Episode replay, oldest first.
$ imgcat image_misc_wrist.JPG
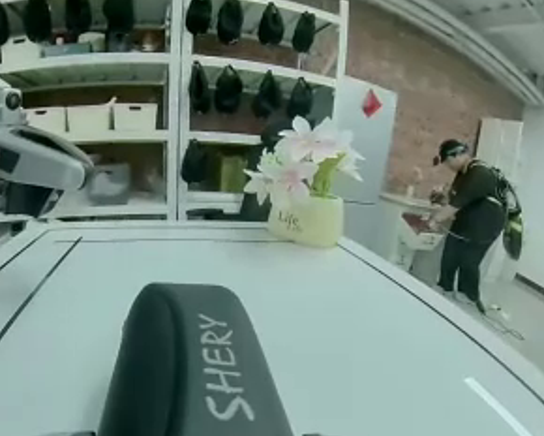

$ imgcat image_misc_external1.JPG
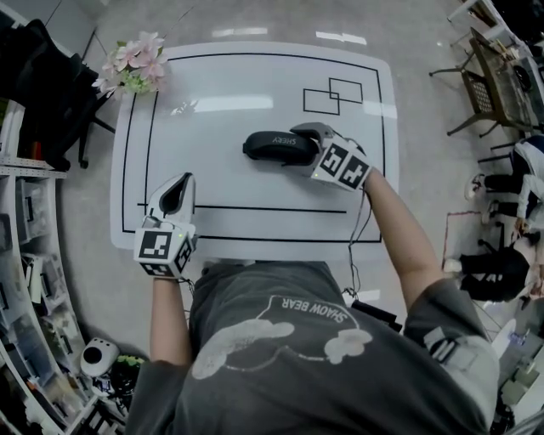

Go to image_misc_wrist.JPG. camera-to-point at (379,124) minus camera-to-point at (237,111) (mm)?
~400 mm
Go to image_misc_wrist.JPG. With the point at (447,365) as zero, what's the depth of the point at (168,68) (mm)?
~1287 mm
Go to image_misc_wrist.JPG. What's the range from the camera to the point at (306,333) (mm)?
~223 mm
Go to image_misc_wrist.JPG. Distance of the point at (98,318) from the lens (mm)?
~192 mm
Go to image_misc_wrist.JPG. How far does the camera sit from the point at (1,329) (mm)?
~148 mm
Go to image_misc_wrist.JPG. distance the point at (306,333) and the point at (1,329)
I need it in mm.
~259 mm
